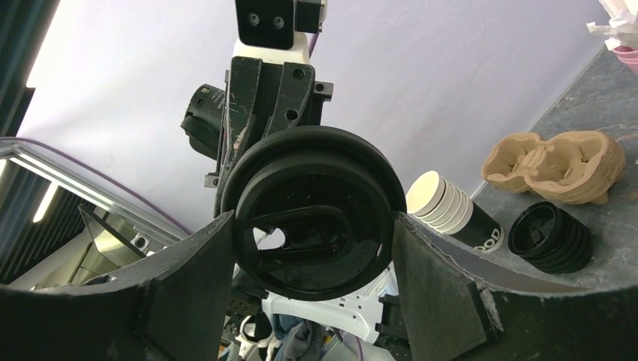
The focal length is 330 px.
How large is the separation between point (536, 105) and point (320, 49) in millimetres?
519

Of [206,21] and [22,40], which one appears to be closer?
[206,21]

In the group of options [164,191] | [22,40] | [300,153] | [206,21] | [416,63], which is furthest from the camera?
[22,40]

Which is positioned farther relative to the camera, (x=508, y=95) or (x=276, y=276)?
(x=508, y=95)

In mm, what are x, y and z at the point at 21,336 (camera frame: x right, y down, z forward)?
(-38, 20, 42)

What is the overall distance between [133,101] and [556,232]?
809mm

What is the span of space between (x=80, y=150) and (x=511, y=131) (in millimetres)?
1002

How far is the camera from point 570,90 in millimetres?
654

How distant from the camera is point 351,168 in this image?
13.2cm

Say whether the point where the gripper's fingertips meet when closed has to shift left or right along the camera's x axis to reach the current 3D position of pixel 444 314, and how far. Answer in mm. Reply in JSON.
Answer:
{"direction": "right", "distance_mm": 34}

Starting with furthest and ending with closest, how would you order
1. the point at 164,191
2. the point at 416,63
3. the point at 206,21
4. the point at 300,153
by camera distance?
1. the point at 164,191
2. the point at 416,63
3. the point at 206,21
4. the point at 300,153

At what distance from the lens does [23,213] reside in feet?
10.38

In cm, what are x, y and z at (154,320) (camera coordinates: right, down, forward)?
(-3.4, 2.9, 6.7)

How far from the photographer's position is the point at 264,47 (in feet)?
0.82

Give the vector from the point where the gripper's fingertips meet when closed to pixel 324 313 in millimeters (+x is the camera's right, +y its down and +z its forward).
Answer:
(13, 194, 371)

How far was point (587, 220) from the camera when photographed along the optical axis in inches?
18.92

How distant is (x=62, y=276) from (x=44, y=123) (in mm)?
3998

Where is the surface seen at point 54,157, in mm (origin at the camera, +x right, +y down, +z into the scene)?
(-602, -55, 737)

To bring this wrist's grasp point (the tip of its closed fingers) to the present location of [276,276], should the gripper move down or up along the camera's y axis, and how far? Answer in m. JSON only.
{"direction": "down", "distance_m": 0.027}

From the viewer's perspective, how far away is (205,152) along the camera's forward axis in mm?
338

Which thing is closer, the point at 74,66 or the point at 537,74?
the point at 74,66

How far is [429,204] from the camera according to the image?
1.792 feet

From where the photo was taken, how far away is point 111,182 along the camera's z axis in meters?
0.76

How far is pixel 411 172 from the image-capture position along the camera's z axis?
79.0cm

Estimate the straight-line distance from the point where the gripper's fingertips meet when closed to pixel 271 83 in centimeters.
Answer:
12.5

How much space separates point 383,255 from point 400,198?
0.03 meters

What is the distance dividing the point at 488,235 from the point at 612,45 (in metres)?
0.33
